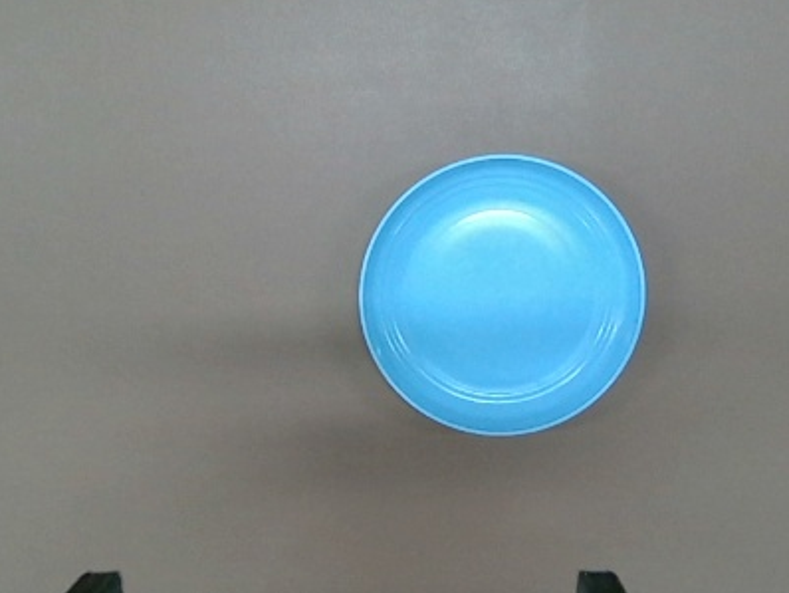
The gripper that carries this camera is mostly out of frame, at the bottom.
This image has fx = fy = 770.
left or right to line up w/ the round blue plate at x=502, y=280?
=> right
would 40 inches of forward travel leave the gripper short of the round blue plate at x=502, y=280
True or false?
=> False
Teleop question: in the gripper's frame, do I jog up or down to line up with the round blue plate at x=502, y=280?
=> Up
